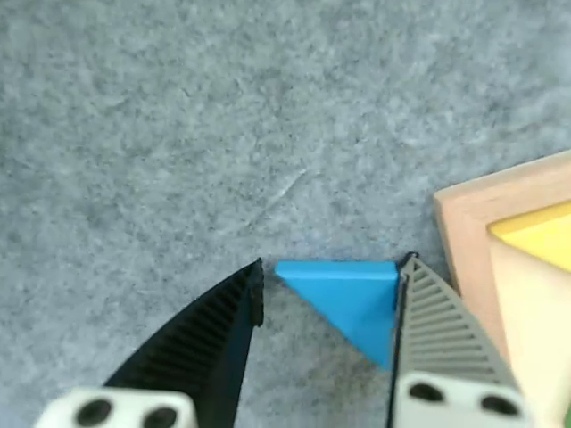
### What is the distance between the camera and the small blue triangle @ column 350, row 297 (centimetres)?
11.6 centimetres

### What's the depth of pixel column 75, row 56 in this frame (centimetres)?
10.1 centimetres

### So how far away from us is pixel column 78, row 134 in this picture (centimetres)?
10.8 centimetres

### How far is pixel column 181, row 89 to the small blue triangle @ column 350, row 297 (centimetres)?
7.3 centimetres

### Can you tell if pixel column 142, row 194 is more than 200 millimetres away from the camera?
nope

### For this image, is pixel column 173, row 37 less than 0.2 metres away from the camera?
yep

